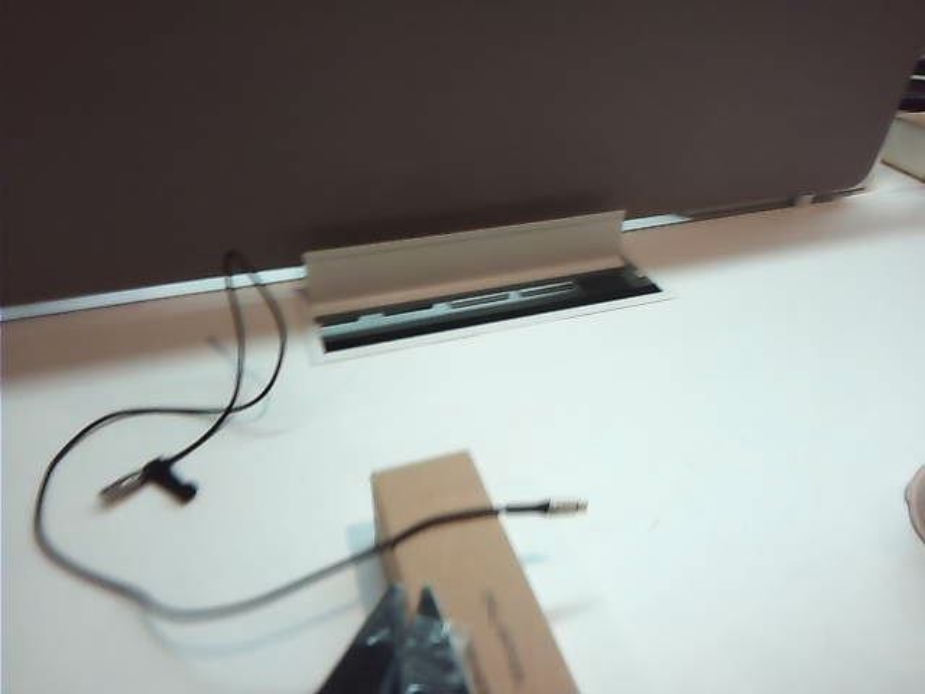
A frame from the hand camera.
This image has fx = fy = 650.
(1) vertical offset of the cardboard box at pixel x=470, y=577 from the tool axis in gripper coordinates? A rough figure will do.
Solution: 20 centimeters down
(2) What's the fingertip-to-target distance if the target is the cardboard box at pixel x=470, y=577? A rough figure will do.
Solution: Approx. 28 centimeters
